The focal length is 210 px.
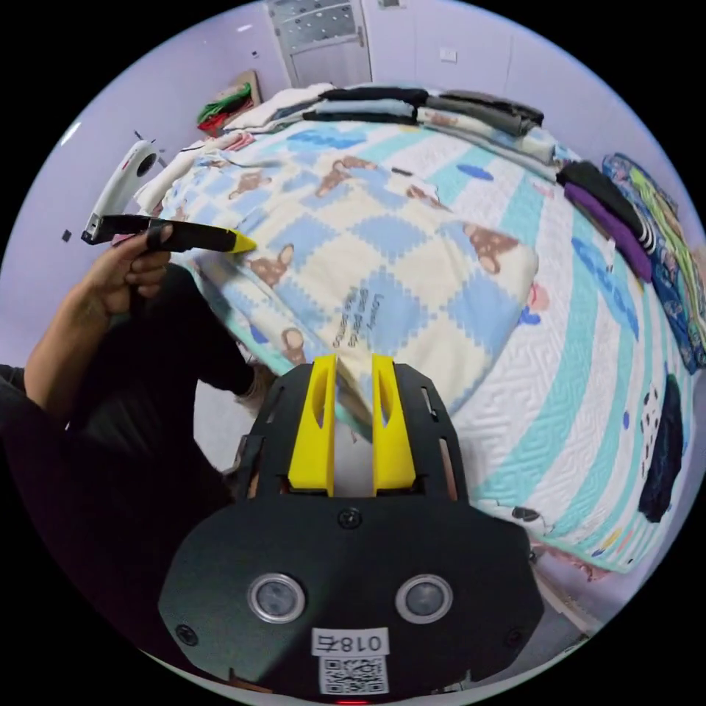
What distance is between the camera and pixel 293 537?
0.130 feet

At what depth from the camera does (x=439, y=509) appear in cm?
4.6

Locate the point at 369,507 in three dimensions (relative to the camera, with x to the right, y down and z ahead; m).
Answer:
(0.004, 0.039, 0.047)

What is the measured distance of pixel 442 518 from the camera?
0.142 ft

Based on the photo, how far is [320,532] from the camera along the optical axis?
0.041 metres

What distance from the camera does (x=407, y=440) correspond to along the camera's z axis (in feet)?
0.236

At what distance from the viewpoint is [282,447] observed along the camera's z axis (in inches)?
2.72

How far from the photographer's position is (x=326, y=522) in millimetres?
44

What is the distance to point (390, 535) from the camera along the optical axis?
1.61 inches

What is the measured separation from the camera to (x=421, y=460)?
0.213 feet
